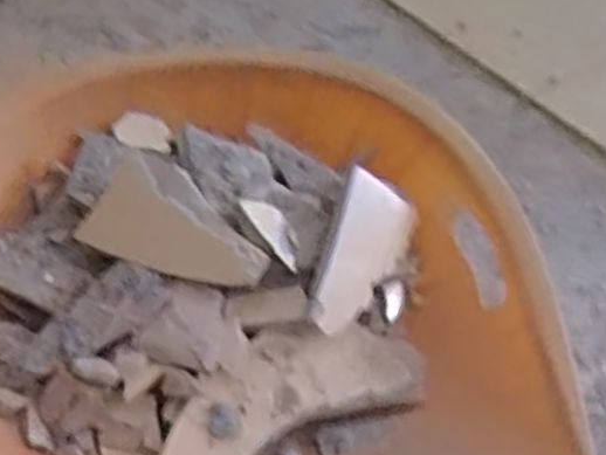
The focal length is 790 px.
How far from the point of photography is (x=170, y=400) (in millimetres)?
532

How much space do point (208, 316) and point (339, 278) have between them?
9.4 cm

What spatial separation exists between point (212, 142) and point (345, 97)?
125 mm

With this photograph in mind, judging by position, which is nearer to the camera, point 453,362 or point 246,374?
point 246,374

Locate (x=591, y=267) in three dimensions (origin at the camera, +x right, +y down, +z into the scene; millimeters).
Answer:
(261, 36, 702)

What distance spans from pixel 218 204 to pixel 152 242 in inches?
2.03

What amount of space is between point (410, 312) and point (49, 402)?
10.82 inches

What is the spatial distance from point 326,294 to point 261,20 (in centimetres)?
54.6

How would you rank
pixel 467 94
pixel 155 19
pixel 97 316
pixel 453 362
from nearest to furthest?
pixel 97 316
pixel 453 362
pixel 467 94
pixel 155 19

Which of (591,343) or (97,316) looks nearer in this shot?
(97,316)

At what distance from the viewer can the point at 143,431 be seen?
1.720 ft

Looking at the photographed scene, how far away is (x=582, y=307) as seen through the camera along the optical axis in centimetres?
66.4

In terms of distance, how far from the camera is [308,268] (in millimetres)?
566

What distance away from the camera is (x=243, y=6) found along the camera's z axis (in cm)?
102.1

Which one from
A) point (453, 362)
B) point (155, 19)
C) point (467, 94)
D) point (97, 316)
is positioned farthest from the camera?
point (155, 19)

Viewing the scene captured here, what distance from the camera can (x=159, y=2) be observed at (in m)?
1.013

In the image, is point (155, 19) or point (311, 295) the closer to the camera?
point (311, 295)

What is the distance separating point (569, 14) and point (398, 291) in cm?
47.6

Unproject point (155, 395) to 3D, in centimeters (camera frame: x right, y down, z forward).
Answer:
(-9.8, 11.2, 53.4)

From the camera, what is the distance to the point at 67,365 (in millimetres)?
509

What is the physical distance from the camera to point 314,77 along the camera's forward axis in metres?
0.653

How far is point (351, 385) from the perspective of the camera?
0.563 metres

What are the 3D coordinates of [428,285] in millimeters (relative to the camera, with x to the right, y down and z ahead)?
(101, 47, 630)
